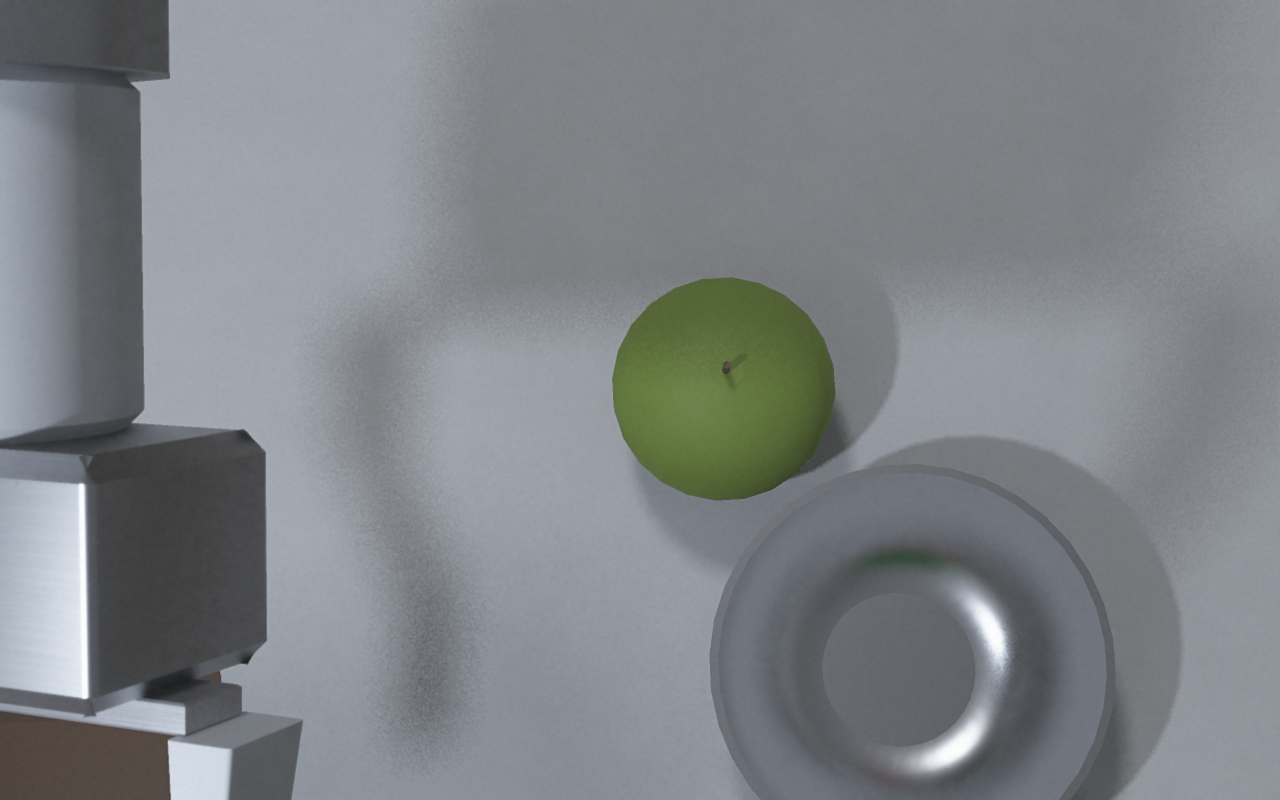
(1) Please tell me the depth of the bowl at (912,646) as seen from the camera. In cm, please. Round it. Leave out the unit.
Solution: 73
(2) How far away from the viewer does the spot at (462,556) sit (cm)? Round it. Leave out the unit.
Solution: 74
(3) What is the distance between the camera and the spot at (535,281) (cm)? Round it. Leave out the unit.
Solution: 76
(4) Tell me the distance between the camera and the spot at (1103,657). In cm, please. Round it. Leave out the unit.
Solution: 69
(5) Find the depth of the spot at (854,220). In cm, please. Round it. Leave out the unit.
Solution: 76
(6) Compute the depth of the spot at (155,321) in camera coordinates. In cm, please. Round it. Leave out the unit.
Solution: 76
